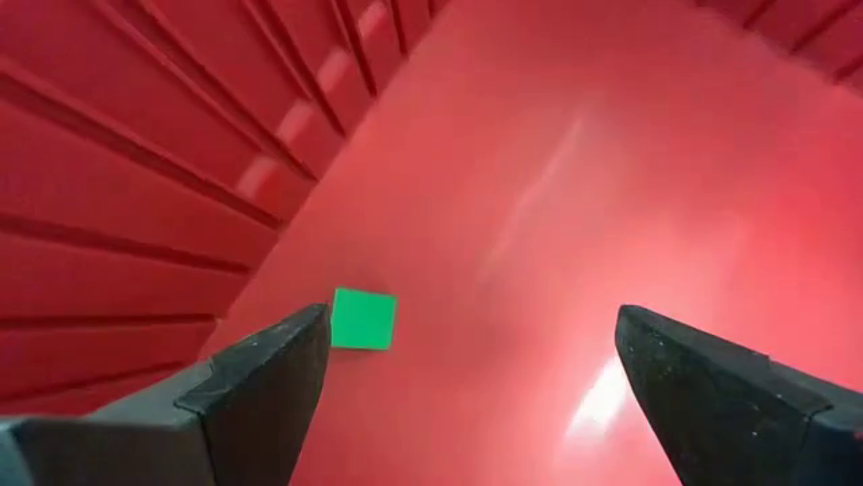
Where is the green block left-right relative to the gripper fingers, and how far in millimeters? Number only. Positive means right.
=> -50
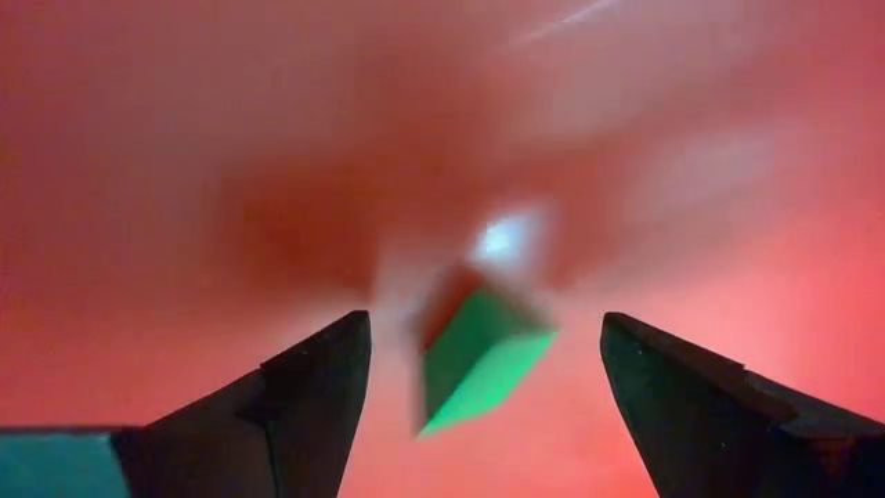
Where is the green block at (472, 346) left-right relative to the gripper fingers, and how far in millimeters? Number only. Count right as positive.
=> -3
